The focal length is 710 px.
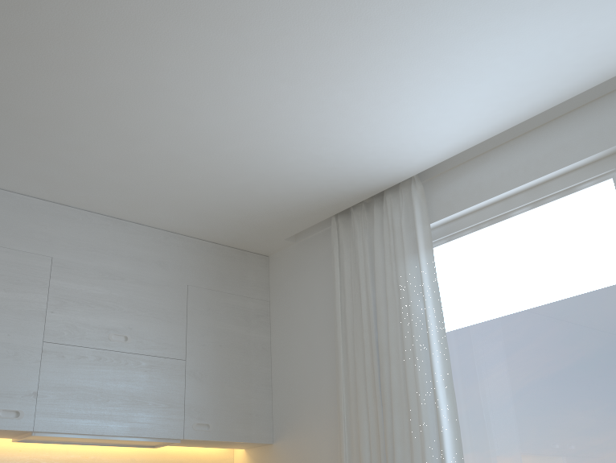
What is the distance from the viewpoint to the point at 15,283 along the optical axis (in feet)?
11.3

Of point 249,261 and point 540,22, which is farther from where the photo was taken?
point 249,261

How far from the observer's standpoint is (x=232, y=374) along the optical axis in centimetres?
411

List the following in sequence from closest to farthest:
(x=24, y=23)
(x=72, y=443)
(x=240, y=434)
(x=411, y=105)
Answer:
1. (x=24, y=23)
2. (x=411, y=105)
3. (x=72, y=443)
4. (x=240, y=434)

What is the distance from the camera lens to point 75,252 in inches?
145

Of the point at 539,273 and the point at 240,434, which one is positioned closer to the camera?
the point at 539,273

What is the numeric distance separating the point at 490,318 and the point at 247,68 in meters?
1.60

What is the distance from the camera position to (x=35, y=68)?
104 inches

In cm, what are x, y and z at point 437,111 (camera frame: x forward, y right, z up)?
(306, 56, 52)

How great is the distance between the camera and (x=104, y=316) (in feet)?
12.1

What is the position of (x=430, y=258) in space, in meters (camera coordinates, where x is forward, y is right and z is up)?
(3.51, 0.60, -0.13)

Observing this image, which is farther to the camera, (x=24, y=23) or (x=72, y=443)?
(x=72, y=443)

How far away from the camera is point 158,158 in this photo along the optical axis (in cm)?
332

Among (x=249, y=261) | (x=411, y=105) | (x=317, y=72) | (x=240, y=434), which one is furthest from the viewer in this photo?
(x=249, y=261)

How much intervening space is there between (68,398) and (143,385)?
41 centimetres

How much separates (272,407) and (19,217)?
1788 mm

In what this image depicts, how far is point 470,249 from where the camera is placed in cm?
348

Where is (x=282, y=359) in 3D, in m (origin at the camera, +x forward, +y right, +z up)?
(4.25, -0.15, -0.76)

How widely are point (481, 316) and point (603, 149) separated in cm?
93

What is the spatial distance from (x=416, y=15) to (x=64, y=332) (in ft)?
7.47

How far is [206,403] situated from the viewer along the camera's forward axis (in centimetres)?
393

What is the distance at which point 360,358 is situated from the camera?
12.0ft

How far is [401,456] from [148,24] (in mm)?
2165
